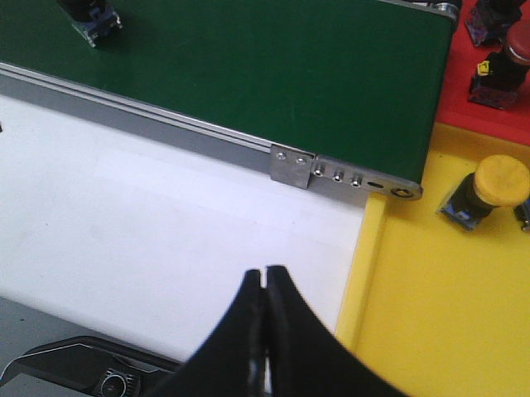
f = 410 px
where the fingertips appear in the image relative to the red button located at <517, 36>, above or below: Below.
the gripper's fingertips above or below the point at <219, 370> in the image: Above.
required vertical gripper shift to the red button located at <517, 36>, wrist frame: Up: 0.07 m.
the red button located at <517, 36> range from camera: 0.32 m.
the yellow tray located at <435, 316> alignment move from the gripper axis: Right: 0.13 m / down: 0.14 m.
